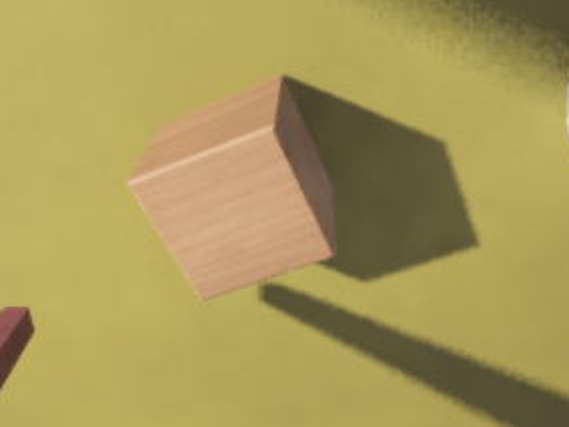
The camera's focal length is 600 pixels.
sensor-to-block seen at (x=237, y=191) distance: 10.2 cm
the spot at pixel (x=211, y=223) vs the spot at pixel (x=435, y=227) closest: the spot at pixel (x=211, y=223)
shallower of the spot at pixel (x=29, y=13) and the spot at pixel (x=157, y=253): the spot at pixel (x=29, y=13)
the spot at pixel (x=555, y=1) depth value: 11.0 cm
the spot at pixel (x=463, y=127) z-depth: 12.3 cm
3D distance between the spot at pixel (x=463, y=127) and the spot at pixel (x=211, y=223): 5.7 cm
